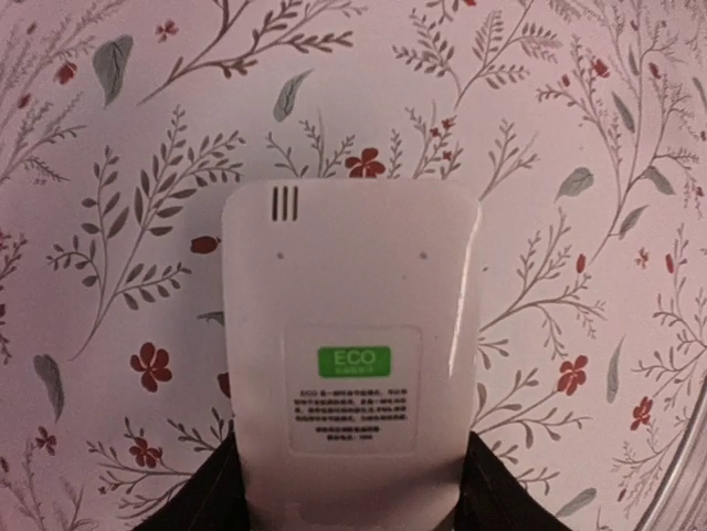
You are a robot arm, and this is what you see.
> For this image, determine the depth of the remote control at (354, 365).
approximately 7.7 cm
> Please compare point (568, 126) and point (177, 73) and say which is nearer to the camera.
point (177, 73)
> Is the distance from the camera to point (244, 404) greater than the distance to point (653, 248)? True or false?
false
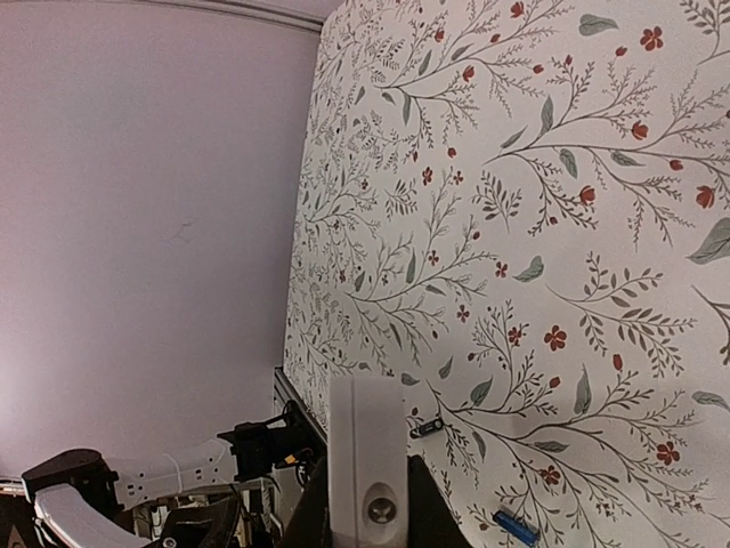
> For this image, determine the depth of the blue battery at (516, 528).
approximately 23.1 cm
> Please compare the black battery at (427, 429) and the floral cloth at (548, 228) and say which is nearer to the camera.
the floral cloth
> Is the distance from the camera to point (75, 434) greater than the distance to point (625, 142)? True or false?
true
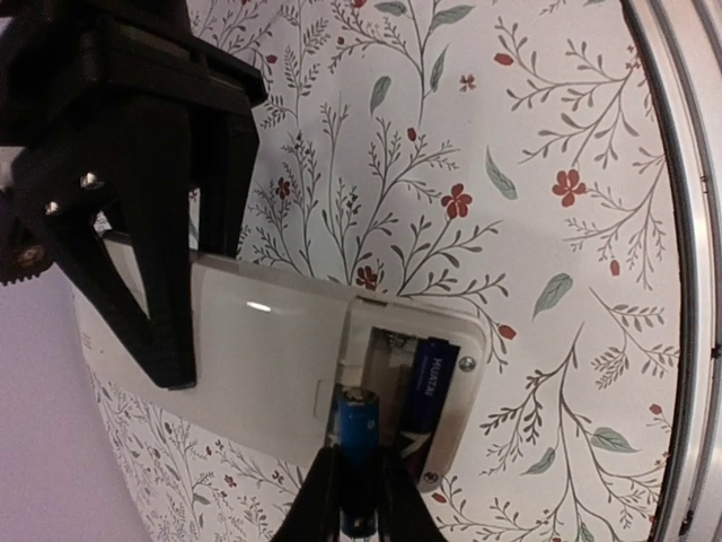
> For this image, determine the depth of the blue battery at (359, 424).
approximately 8.6 cm
> Please compare point (175, 138) and point (486, 162) and say which is nearer to the camera.
point (175, 138)
> Is the distance from the camera to point (450, 404) greater than the distance to point (560, 431)? True or false?
false
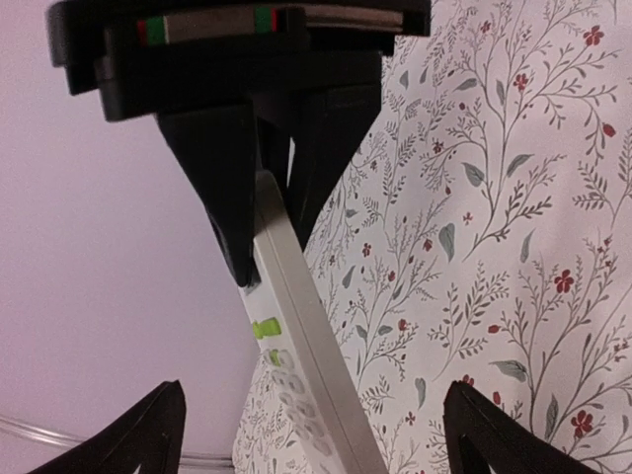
> For this image, determine the depth of point (91, 191).
approximately 48.9 cm
> Please compare point (204, 92) and the remote at (301, 336) and say which is nearer to the camera.
point (204, 92)
> Is the distance from the camera to point (40, 293) greater than the distance to point (492, 240)? True or false?
true
